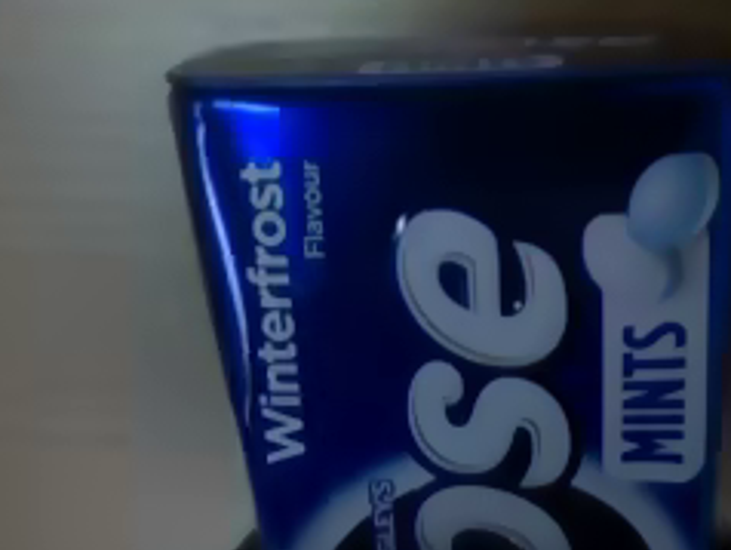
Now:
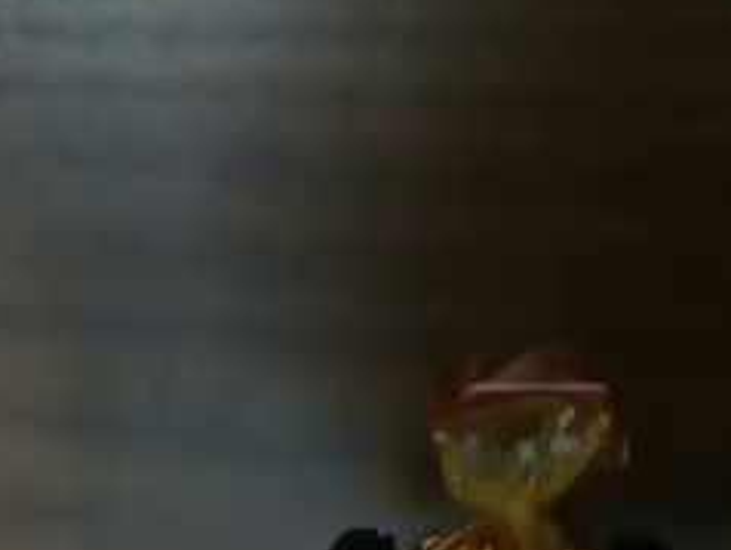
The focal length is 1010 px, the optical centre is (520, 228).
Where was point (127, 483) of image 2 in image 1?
out of view
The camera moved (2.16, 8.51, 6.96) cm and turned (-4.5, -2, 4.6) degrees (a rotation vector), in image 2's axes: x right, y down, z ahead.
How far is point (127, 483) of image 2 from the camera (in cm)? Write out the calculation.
Match in image 1: out of view, so can't triangulate
Depth ≈ 10.7 cm
